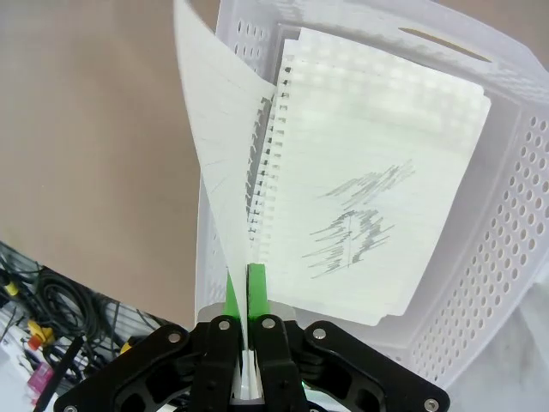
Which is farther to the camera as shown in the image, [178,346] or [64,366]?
[64,366]

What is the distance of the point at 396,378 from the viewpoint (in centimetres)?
7.8

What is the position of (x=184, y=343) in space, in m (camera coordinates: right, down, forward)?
(-0.029, 0.043, 0.093)

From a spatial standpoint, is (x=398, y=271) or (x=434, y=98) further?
(x=398, y=271)

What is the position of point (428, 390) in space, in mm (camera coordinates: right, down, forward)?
(44, 51, 71)

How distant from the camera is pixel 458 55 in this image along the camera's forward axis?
13.5 cm

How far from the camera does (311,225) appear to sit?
0.24 meters

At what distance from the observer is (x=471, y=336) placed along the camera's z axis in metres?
0.20

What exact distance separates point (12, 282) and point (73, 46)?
0.67m

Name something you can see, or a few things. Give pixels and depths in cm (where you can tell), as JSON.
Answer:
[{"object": "white basket", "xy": [515, 197], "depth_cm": 17.7}, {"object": "paper", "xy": [219, 129]}]

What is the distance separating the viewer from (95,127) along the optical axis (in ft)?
0.77

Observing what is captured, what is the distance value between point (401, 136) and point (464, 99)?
2.11 inches

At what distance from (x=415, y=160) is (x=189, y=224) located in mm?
188

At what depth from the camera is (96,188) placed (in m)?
0.26

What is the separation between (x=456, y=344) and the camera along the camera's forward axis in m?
0.21

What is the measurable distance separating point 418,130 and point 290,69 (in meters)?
0.09

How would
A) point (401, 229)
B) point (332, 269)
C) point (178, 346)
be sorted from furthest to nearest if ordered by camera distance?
point (332, 269)
point (401, 229)
point (178, 346)

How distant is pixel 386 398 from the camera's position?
0.233 ft
